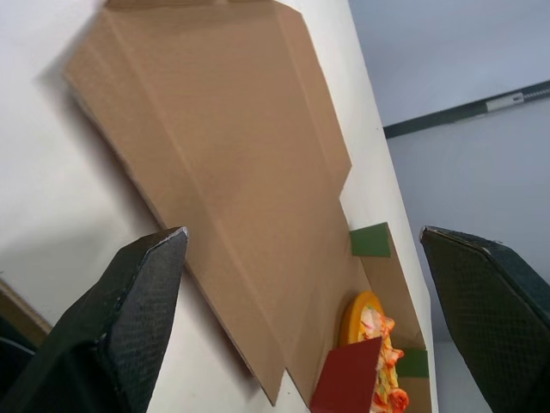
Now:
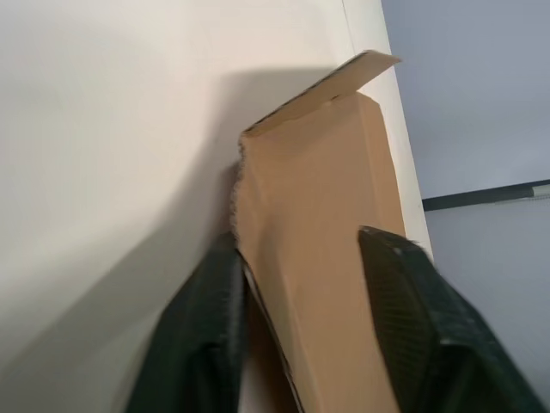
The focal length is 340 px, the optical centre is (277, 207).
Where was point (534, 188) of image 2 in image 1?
[488, 104]
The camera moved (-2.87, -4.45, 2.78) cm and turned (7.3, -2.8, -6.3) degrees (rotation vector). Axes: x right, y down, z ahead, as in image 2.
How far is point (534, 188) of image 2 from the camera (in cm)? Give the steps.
Same point in image 1: (488, 104)
Lens distortion: small
Corrected for the turn = (488, 104) rotated by (-7.3, 2.8, 6.3) degrees = (514, 172)
Parallax in x = 514 - 534 = -20 px
Pixels from centre = 514 - 277 = 237 px
Depth = (focal length * move right - pixels from centre * move ahead) / parallax = (340 * (-2.87) - 237 * 2.78) / (-20) = (-975.8 - 658.86) / (-20) = -1634.66 / (-20) = 81.7 cm
